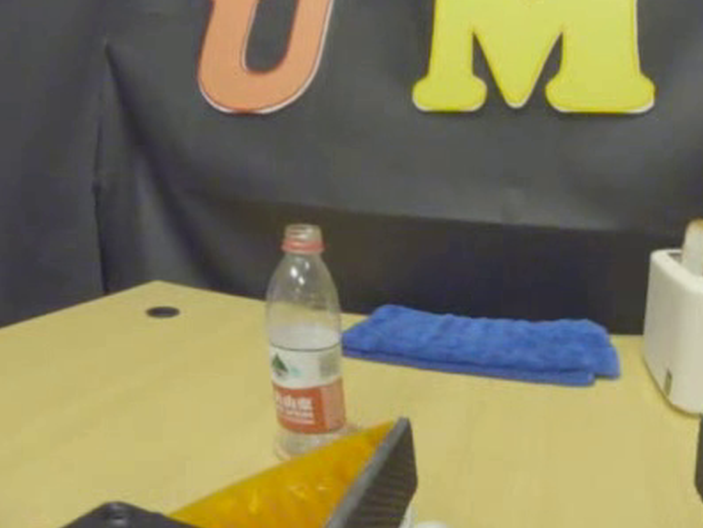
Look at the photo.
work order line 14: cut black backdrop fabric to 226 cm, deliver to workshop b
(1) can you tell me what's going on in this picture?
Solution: a gripper is reaching over a light wooden table with some everyday items on it, in front of a black cloth backdrop with big colorful letters.
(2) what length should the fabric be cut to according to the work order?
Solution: the fabric should be cut to 226 cm.
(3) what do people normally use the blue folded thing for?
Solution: wiping or drying things
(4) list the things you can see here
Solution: plastic bottle, blue towel, white appliance, table, colorful letters, black backdrop, gripper
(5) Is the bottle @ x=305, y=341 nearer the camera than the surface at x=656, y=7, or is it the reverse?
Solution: the bottle @ x=305, y=341
